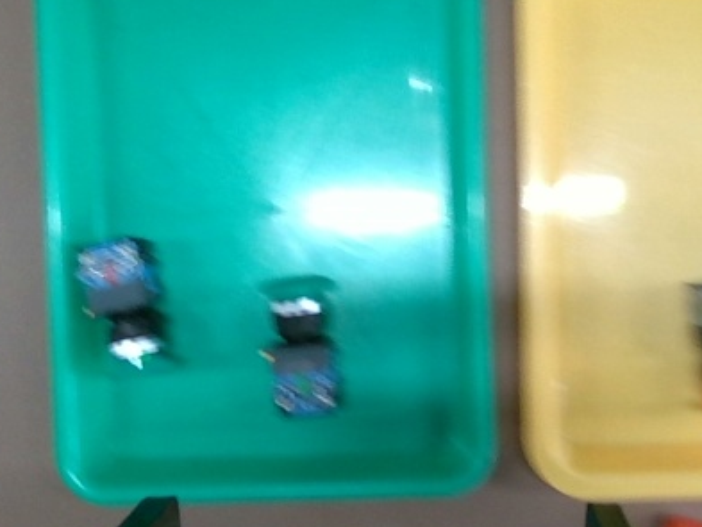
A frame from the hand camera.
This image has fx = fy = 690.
[request] From the camera, how far is the spot at (638,102)?
[reply] 15.6in
[request] Can you tell how far the spot at (515,488) is from the camera?
[reply] 16.1in
[request] What is the depth value of the spot at (247,165)?
[reply] 16.8in
[request] i need the depth for the spot at (595,381)
[reply] 15.9in
[request] In this picture, how far from the camera is the spot at (701,229)?
[reply] 15.5in
[request] For this image, determine the depth of the spot at (199,277).
[reply] 17.0in
[request] Would you say the spot at (63,517) lies more than 43in from where the camera is?
[reply] nope
[request] Give an estimate of the distance between the spot at (247,165) and the spot at (515,488).
[reply] 10.0in
